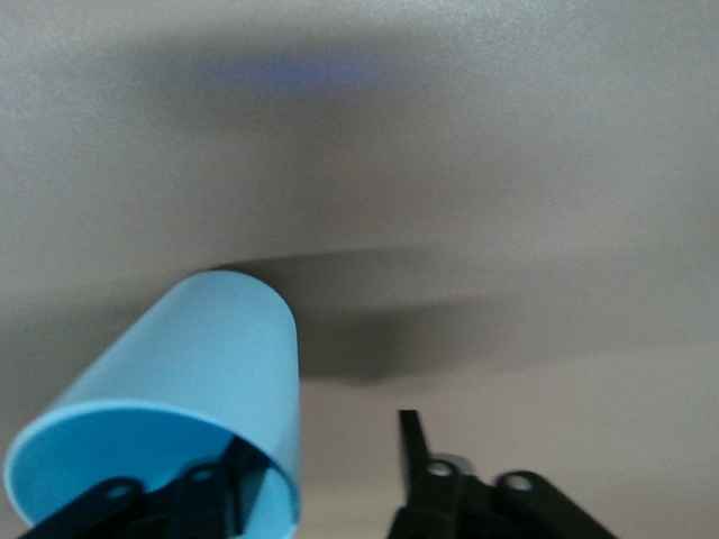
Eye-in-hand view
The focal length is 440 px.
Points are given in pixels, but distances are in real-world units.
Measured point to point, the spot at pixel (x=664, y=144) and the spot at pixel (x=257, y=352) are 15.5 cm apart.
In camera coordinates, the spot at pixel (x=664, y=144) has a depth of 15.0 cm.
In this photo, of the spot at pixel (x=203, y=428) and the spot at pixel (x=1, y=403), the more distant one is the spot at pixel (x=1, y=403).
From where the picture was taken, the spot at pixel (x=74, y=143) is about 15.6 cm away.
